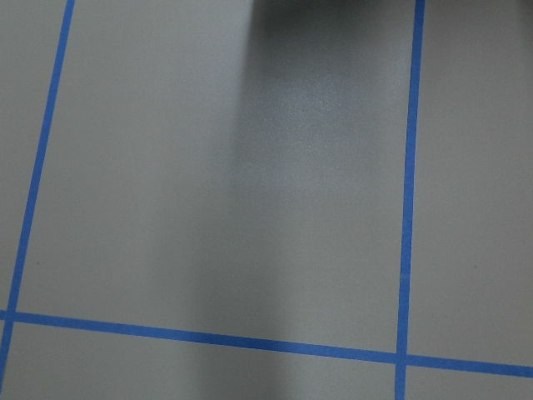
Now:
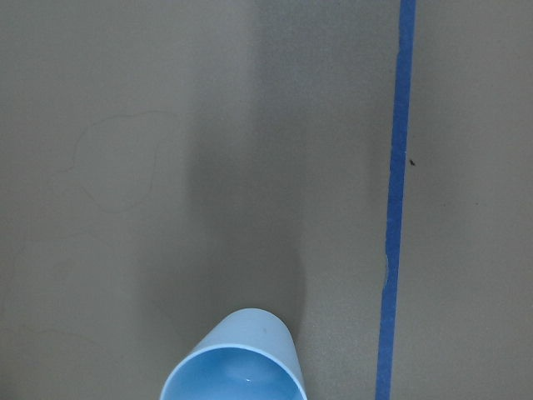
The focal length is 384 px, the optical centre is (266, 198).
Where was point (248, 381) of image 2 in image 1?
out of view
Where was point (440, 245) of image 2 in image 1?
out of view
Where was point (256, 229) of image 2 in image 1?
out of view
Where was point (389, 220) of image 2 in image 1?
out of view
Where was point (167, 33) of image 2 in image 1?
[232, 377]
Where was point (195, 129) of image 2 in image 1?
out of view
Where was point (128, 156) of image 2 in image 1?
out of view
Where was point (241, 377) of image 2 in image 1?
out of view
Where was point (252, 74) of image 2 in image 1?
out of view
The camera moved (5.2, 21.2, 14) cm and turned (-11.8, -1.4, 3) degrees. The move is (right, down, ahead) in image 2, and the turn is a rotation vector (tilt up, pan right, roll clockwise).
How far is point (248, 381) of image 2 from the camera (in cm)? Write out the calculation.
Same point in image 1: out of view, so can't triangulate
Estimated depth ~ 27.3 cm
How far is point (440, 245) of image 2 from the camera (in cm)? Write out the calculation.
Same point in image 1: out of view, so can't triangulate
Estimated depth ~ 26.1 cm
